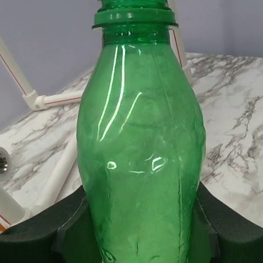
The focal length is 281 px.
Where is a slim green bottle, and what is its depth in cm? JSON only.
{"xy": [141, 147], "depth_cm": 9.3}
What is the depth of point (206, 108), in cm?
53.5
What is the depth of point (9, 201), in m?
0.336
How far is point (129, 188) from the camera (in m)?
0.093
